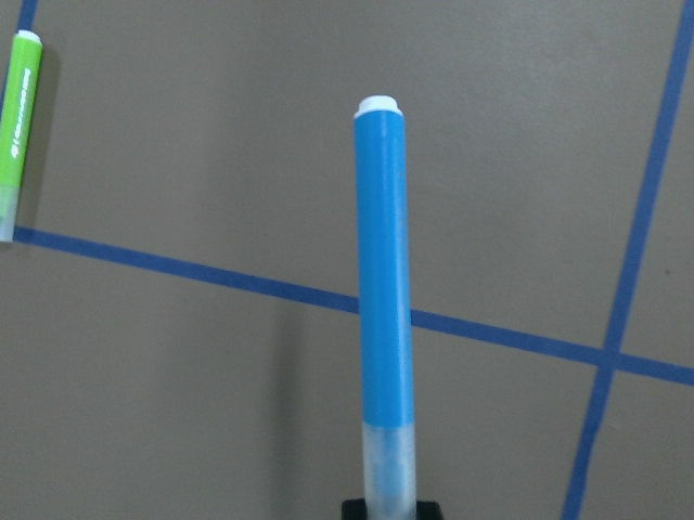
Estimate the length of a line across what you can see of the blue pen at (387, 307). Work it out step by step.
Physical size: about 1.4 cm
Edge pixels: (360, 308), (409, 307)
Size in the image = sqrt((409 - 360)^2 + (308 - 307)^2) = 49 px
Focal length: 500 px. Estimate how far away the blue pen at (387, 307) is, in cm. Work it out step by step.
Depth = focal length * physical size / size in the image = 500 * 1.4 / 49 = 14.3 cm
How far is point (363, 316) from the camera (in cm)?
14.2
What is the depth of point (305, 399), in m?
0.302
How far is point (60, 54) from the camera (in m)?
0.318
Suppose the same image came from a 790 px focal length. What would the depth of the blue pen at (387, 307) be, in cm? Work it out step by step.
Depth = focal length * physical size / size in the image = 790 * 1.4 / 49 = 22.6 cm
